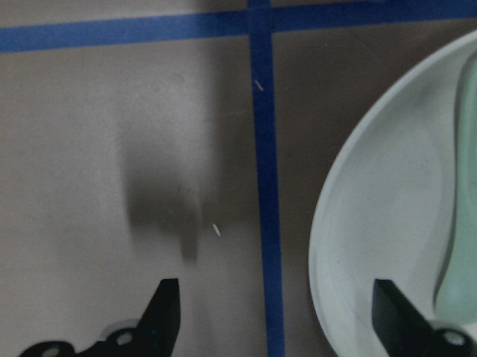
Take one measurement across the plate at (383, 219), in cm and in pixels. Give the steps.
Physical span ≈ 6.9 cm
Opposite edges: (325, 182), (452, 200)
Span in pixels = √((452 − 325)² + (200 − 182)²) = 128 px
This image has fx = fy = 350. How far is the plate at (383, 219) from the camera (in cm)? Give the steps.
Distance = focal length × physical span ÷ span in pixels = 350 × 6.9 ÷ 128 = 18.9 cm
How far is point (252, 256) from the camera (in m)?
0.185
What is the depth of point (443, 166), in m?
0.177
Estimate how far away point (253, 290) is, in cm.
19.1
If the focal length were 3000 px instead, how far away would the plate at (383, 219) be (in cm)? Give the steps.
Distance = focal length × physical span ÷ span in pixels = 3000 × 6.9 ÷ 128 = 161.7 cm
